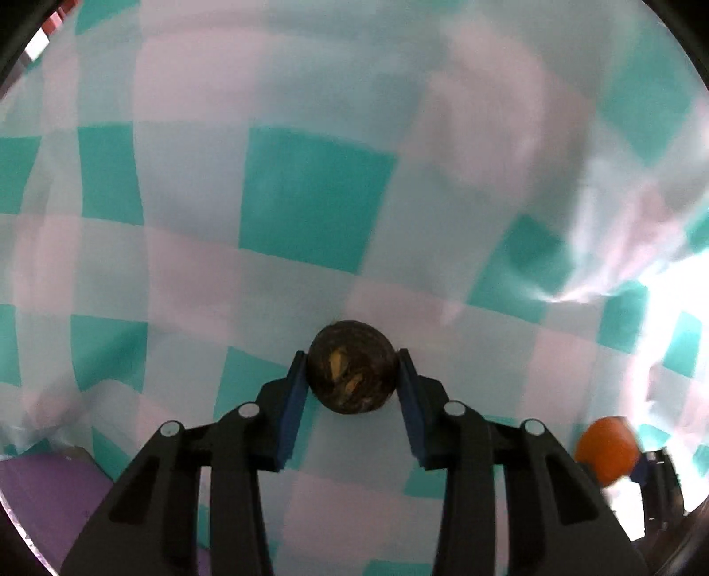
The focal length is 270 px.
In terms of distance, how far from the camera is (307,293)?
4.80 inches

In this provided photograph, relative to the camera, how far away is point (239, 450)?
0.061 m

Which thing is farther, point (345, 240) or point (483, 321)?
point (483, 321)

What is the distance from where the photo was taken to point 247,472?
0.055 m

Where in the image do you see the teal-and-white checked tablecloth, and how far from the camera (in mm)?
(310,200), 97 mm

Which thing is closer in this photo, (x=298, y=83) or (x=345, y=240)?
(x=298, y=83)

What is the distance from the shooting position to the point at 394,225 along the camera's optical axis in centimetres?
10.3

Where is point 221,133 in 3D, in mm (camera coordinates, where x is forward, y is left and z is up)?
(76, 46, 56)

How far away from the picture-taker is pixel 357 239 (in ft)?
0.355

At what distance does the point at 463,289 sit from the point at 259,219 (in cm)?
9.7

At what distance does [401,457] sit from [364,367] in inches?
2.38

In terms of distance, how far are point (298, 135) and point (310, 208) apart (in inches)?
1.15

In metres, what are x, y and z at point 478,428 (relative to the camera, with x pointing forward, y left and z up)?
(0.069, -0.038, -0.041)

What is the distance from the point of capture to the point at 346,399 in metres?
0.104

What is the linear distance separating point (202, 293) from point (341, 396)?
8.3 centimetres

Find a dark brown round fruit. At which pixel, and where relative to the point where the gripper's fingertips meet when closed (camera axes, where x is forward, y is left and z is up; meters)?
[352,368], offset (-0.027, 0.000, 0.005)

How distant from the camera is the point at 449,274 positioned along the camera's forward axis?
118 mm

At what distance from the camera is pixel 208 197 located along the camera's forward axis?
0.095 metres

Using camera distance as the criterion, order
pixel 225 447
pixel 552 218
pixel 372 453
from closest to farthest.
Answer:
pixel 225 447, pixel 552 218, pixel 372 453
